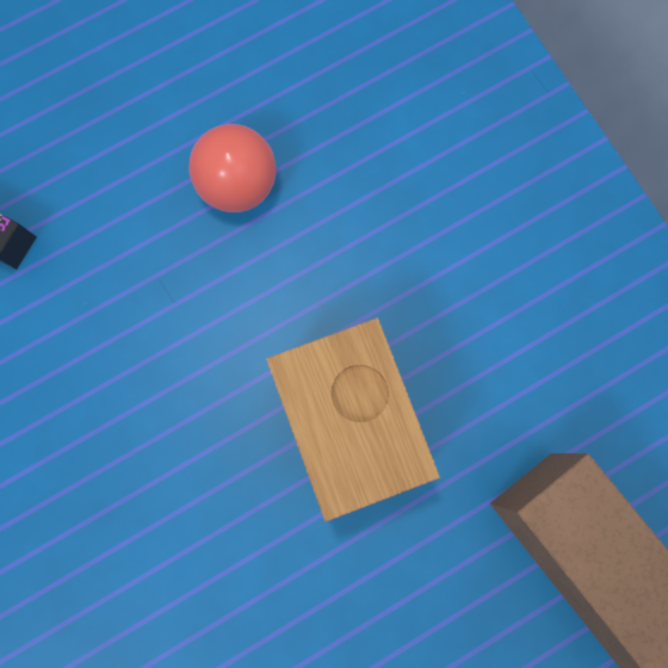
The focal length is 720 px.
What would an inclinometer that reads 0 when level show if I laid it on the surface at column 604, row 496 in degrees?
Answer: 0 deg
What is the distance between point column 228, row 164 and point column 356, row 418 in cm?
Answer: 16.2 centimeters
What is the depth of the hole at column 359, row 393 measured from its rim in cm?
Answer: 0.5 centimeters
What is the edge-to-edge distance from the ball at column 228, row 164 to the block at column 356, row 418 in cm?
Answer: 9.7 centimeters
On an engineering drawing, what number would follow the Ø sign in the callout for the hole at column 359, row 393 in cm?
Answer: 2.9 centimeters
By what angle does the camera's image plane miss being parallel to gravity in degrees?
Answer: 81 deg
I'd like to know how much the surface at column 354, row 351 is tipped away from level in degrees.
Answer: 0 deg
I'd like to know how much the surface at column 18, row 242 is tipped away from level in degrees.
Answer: 90 deg
